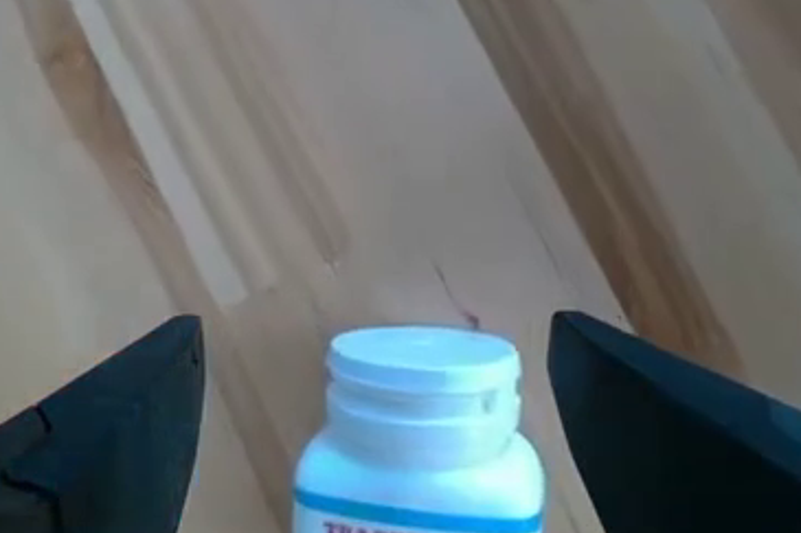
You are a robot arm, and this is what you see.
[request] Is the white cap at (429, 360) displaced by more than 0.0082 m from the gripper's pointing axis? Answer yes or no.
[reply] yes
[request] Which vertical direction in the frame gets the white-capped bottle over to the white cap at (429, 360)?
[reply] up
